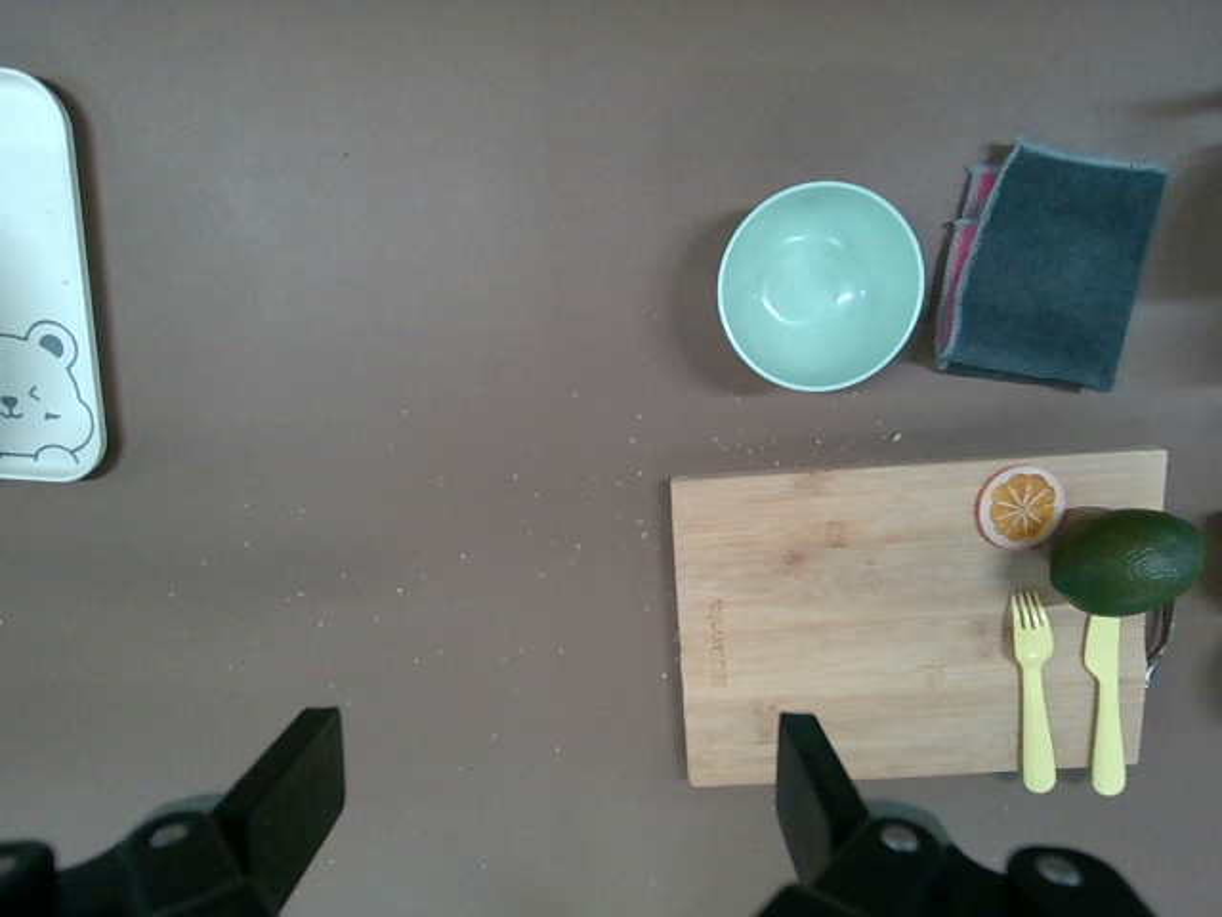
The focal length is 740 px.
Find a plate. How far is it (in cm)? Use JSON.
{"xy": [52, 430], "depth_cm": 51.5}
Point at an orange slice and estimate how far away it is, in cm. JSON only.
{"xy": [1020, 505], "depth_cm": 48.9}
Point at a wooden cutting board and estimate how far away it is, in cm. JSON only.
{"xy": [846, 591], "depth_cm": 50.9}
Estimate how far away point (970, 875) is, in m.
0.103
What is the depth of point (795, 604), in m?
0.513
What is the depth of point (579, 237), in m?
0.477
